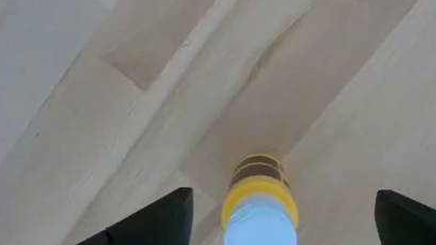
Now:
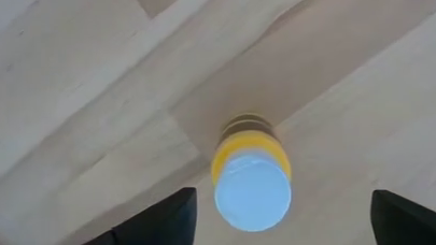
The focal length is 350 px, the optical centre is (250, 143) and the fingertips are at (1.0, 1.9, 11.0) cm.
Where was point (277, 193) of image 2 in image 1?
[282, 236]
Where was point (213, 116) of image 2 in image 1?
[221, 165]
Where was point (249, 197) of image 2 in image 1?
[256, 244]
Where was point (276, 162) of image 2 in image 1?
[278, 205]
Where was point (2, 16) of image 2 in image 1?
[18, 124]
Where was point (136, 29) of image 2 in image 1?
[133, 104]
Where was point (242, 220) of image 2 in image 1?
out of view
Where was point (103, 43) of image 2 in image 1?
[108, 125]
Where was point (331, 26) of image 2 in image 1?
[310, 53]
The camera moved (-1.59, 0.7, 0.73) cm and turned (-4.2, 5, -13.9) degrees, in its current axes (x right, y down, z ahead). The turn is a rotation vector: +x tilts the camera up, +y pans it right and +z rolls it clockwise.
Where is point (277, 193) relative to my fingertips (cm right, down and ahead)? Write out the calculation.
Same point in image 1: (282, 236)
Lens distortion: small
With the camera's turn undone = (282, 236) rotated by (4.2, -5, 13.9) degrees = (232, 210)
Parallax in x = 232 - 277 = -45 px
Pixels from centre = 232 - 250 = -18 px
Depth = (focal length · move right - pixels from centre · move ahead) / parallax = (350 · (-1.59) - (-18) · 0.73) / (-45) = (-556.5 - (-13.14)) / (-45) = -543.36 / (-45) = 12.1 cm
Right of the camera = (x - centre x) · depth / focal length = (277 - 250) · 12.1 / 350 = 0.9 cm
Down from the camera = (y - centre y) · depth / focal length = (193 - 143) · 12.1 / 350 = 1.7 cm
Offset = (right, down, depth) - fingertips = (0.9, 1.7, 12.1) - (1.0, 1.9, 11.0) = (-0.1, -0.2, 1.1) cm
Between the fingers? maybe
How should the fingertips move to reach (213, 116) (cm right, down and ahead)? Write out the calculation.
Same point in image 1: (221, 165)
Lens distortion: small
With the camera's turn undone = (221, 165) rotated by (4.2, -5, 13.9) degrees = (189, 128)
Parallax in x = 189 - 213 = -24 px
Pixels from centre = 189 - 250 = -61 px
Depth = (focal length · move right - pixels from centre · move ahead) / parallax = (350 · (-1.59) - (-61) · 0.73) / (-24) = (-556.5 - (-44.53)) / (-24) = -511.97 / (-24) = 21.3 cm
Right of the camera = (x - centre x) · depth / focal length = (213 - 250) · 21.3 / 350 = -2.3 cm
Down from the camera = (y - centre y) · depth / focal length = (116 - 143) · 21.3 / 350 = -1.6 cm
Offset = (right, down, depth) - fingertips = (-2.3, -1.6, 21.3) - (1.0, 1.9, 11.0) = (-3.3, -3.5, 10.3) cm
Between the fingers? no
